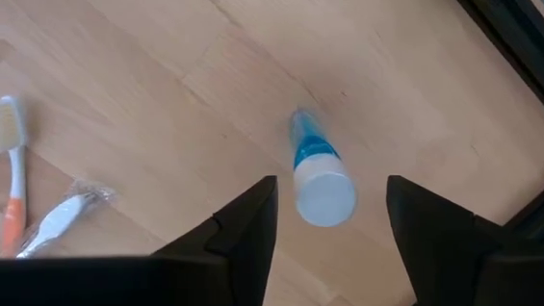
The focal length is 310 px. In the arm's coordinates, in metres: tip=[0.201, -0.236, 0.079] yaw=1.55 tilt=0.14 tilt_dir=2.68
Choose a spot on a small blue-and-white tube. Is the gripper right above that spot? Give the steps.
Small blue-and-white tube: at (318, 177)
Where the gripper would land: (335, 185)
Gap right in the picture ~ -0.006 m
Gap up in the picture ~ 0.003 m
Picture right, in the arm's axes = (cos(yaw), sin(yaw)) = (cos(1.55), sin(1.55)) = (0.021, 1.000)
Picture up, in the arm's axes = (-sin(yaw), cos(yaw)) = (-1.000, 0.021)
Move = gap right * picture right + gap up * picture up = -0.006 * (0.021, 1.000) + 0.003 * (-1.000, 0.021) = (-0.003, -0.006) m
Target = tip + move = (0.201, -0.236) + (-0.003, -0.006) = (0.198, -0.242) m
Length of the move = sqrt((-0.003)**2 + (-0.006)**2) = 0.007 m
Lined up (within 0.02 m)? 0.007 < 0.02, so yes
